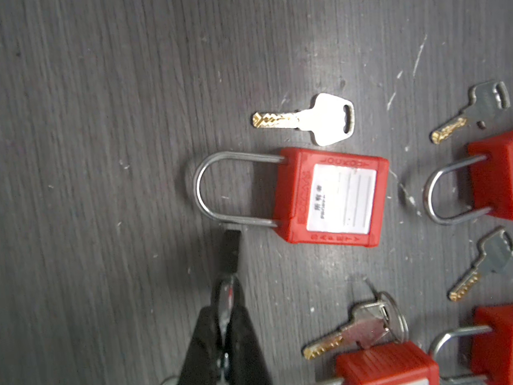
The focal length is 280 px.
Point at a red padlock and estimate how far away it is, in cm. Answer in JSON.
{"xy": [331, 188], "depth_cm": 11.9}
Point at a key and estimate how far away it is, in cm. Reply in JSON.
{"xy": [488, 95], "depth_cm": 15.4}
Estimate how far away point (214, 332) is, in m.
0.080
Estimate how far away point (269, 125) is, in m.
0.132
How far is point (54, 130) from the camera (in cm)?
11.7
